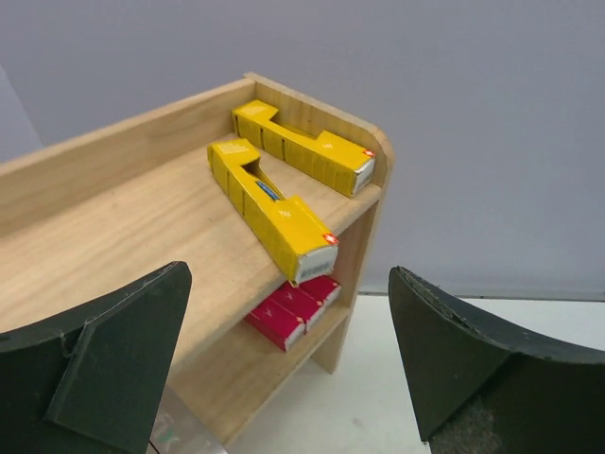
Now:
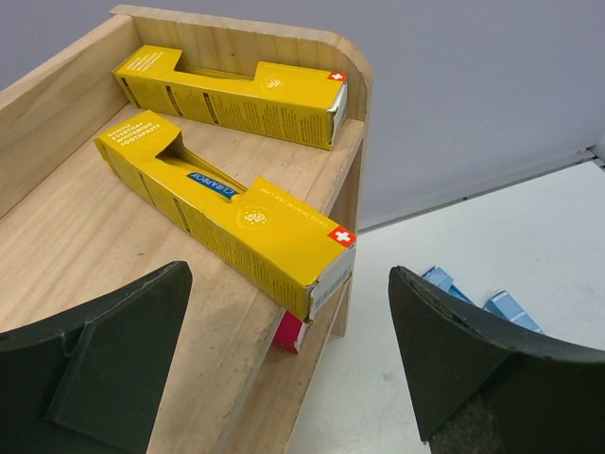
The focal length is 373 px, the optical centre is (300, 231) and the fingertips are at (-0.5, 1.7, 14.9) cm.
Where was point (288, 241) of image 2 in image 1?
[298, 230]
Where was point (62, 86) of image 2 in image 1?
[201, 110]
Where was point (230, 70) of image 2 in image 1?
[304, 130]
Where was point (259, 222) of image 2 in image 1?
[285, 216]
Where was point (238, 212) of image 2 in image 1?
[276, 208]
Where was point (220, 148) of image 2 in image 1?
[280, 176]
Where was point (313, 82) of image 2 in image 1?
[352, 152]
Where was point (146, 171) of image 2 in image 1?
[232, 171]
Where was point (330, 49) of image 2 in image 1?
[369, 135]
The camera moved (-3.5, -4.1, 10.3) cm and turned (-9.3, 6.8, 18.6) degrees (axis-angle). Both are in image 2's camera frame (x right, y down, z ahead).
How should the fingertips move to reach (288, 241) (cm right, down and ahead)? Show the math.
Match in image 1: (298, 230)
Lens distortion: small
Without the rotation = (298, 230) rotated by (9.3, -6.8, -18.6) degrees = (244, 178)
Disparity in y = 178 - 241 = -63 px
Pixels from centre = 178 - 231 = -53 px
Depth = (focal length * move down - pixels from centre * move ahead) / disparity = (373 * (-4.1) - (-53) * 10.3) / (-63) = (-1529.3 - (-545.9)) / (-63) = -983.4 / (-63) = 15.6 cm
Right of the camera = (x - centre x) * depth / focal length = (288 - 300) * 15.6 / 373 = -0.5 cm
Down from the camera = (y - centre y) * depth / focal length = (241 - 231) * 15.6 / 373 = 0.4 cm
From the fingertips = (right, down, depth) - fingertips = (-0.5, 0.4, 15.6) - (-0.5, 1.7, 14.9) = (0.0, -1.3, 0.7) cm
Between the fingers? maybe
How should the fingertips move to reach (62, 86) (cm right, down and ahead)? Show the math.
Match in image 1: (201, 110)
Lens distortion: small
Without the rotation = (201, 110) rotated by (9.3, -6.8, -18.6) degrees = (96, 83)
Disparity in x = 96 - 62 = 34 px
Pixels from centre = 96 - 300 = -204 px
Depth = (focal length * move right - pixels from centre * move ahead) / disparity = (373 * (-3.5) - (-204) * 10.3) / 34 = (-1305.5 - (-2101.2)) / 34 = 795.7 / 34 = 23.4 cm
Right of the camera: about -15.1 cm
Down from the camera: about -9.2 cm
From the fingertips = (right, down, depth) - fingertips = (-15.1, -9.2, 23.4) - (-0.5, 1.7, 14.9) = (-14.6, -10.9, 8.5) cm
Between the fingers? no
